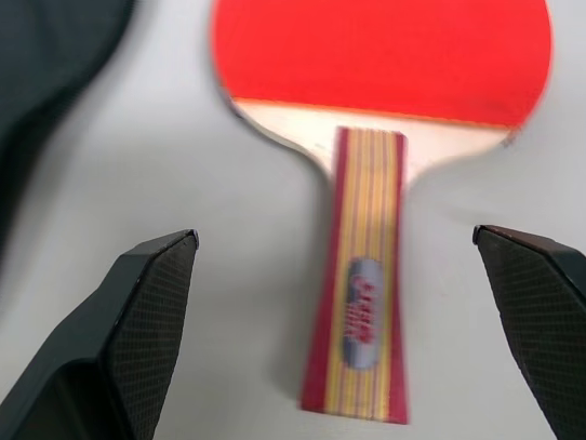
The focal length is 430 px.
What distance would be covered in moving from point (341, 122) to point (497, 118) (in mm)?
57

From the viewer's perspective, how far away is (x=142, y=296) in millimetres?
71

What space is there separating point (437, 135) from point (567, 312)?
0.307ft

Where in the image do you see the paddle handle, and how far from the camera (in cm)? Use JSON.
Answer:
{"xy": [361, 305], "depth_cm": 13.2}

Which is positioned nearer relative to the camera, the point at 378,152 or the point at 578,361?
the point at 578,361

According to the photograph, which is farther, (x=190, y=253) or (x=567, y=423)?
(x=190, y=253)

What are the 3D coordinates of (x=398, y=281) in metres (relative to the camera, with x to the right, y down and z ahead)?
(0.034, 0.020, 0.137)

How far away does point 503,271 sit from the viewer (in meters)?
0.094

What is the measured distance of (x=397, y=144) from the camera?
0.150 meters

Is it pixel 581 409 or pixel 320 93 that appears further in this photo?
pixel 320 93

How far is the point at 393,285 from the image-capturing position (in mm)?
135

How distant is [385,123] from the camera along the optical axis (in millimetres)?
154

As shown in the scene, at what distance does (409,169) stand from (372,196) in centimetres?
1.8

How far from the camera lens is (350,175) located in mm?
146

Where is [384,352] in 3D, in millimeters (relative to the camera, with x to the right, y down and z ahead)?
(27, 40, 128)

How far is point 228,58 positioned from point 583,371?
14.6cm

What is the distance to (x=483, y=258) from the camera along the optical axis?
4.06 inches

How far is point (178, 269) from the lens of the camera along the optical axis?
0.301ft
